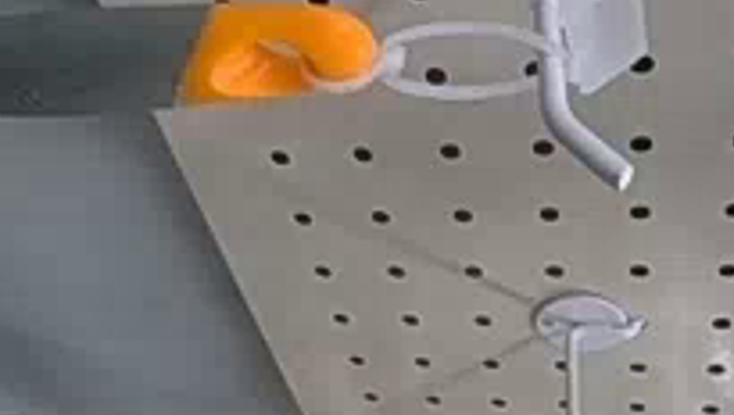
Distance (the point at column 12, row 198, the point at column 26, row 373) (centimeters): 16
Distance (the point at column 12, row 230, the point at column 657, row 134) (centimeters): 29
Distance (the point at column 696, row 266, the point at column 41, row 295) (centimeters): 31
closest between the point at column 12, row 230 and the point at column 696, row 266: point at column 696, row 266
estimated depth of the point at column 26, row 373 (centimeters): 48
